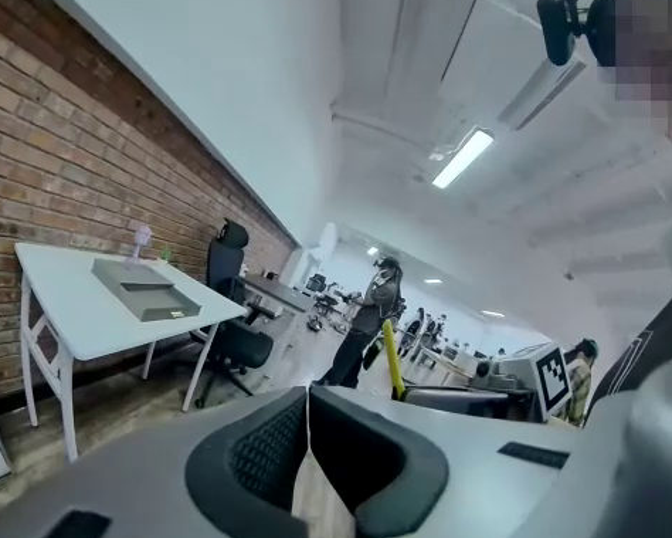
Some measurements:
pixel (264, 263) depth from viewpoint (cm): 259.6
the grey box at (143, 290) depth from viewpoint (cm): 51.5
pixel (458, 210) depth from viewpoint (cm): 356.9
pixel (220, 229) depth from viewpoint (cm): 141.1
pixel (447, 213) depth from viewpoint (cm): 360.1
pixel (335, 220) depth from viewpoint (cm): 383.4
